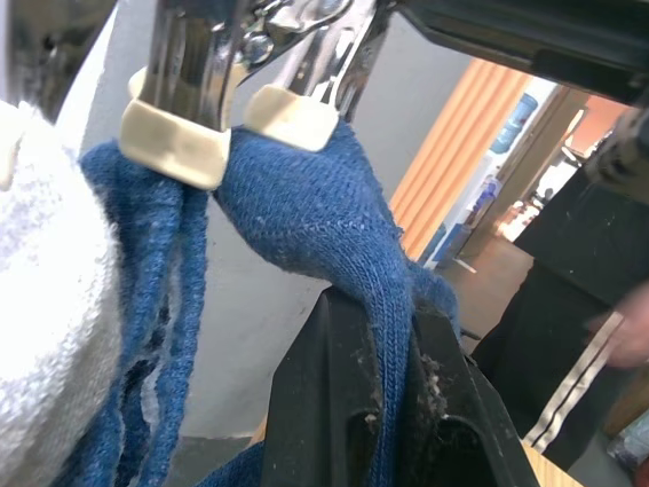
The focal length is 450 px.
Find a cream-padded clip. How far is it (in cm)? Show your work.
Pixel: (292, 115)
Edges: (249, 103), (331, 132)
Apparent size = sqrt((331 - 249)^2 + (132 - 103)^2) = 87 px
Actual size: about 1.8 cm
Depth = focal length * actual size / apparent size = 450 * 1.8 / 87 = 9.3 cm
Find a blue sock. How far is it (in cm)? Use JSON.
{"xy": [310, 206], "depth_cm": 8.1}
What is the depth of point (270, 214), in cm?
8.1
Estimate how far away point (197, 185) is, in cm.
8.1
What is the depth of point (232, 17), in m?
0.07
